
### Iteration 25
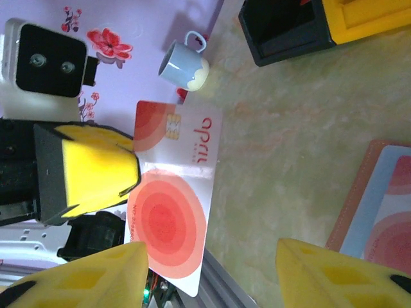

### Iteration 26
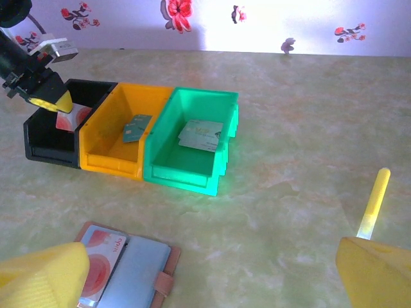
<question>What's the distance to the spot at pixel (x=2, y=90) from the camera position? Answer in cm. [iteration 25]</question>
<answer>15.8 cm</answer>
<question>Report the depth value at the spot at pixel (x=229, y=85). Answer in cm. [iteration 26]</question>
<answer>58.8 cm</answer>
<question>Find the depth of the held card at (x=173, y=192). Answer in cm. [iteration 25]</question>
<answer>11.8 cm</answer>
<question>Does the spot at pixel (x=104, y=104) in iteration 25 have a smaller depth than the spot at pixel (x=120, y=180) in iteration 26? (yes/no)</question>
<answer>no</answer>
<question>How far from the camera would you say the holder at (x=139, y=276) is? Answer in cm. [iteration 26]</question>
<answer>31.8 cm</answer>
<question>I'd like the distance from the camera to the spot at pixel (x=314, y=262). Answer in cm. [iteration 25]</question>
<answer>7.1 cm</answer>
